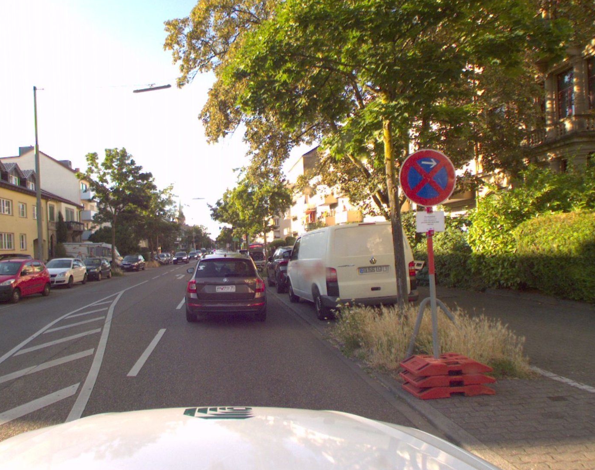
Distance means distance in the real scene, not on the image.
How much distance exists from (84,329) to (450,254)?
33.5 ft

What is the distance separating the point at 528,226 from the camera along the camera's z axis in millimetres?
10147

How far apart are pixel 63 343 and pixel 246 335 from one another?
126 inches

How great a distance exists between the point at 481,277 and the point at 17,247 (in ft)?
122

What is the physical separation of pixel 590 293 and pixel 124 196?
78.7 feet

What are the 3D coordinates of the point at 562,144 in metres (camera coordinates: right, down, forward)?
(9.38, -3.25, 17.88)

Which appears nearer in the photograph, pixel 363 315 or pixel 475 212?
pixel 363 315

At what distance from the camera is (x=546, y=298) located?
10074 millimetres

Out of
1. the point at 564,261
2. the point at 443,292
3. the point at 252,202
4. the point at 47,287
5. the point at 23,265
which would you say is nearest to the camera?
the point at 564,261

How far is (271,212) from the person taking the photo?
24.8m

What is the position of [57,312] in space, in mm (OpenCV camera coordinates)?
(-6614, 2095, 10324)

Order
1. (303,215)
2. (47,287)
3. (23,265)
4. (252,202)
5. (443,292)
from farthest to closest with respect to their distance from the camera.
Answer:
1. (303,215)
2. (252,202)
3. (47,287)
4. (23,265)
5. (443,292)

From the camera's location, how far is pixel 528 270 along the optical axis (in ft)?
33.4

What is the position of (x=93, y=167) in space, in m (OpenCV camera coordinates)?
(-14.50, -4.74, 27.32)

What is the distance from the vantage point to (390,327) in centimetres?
584

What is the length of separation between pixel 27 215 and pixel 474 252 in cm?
3900

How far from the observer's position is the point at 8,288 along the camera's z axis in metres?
12.5

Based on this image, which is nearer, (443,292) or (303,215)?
(443,292)

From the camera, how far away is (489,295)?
11320 mm

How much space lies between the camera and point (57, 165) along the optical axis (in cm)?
5110

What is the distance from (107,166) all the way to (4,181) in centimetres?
1543

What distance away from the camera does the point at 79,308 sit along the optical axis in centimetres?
1099
